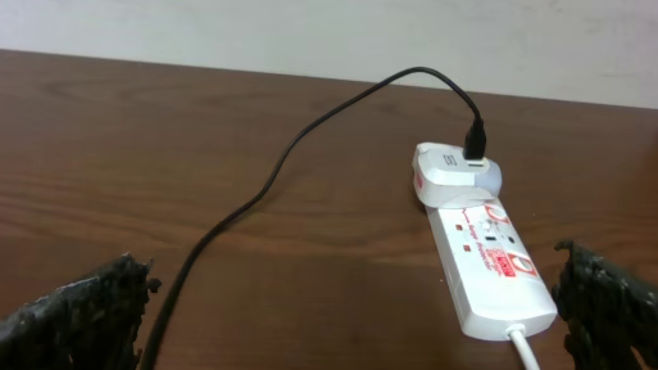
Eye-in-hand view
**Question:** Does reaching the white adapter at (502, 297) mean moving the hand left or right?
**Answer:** It's right for the white adapter at (502, 297).

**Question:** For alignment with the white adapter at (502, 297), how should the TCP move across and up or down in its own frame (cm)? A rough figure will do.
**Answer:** It's 10 centimetres to the right and 13 centimetres down.

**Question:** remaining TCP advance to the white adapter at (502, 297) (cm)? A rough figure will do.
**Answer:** The white adapter at (502, 297): 13 centimetres.

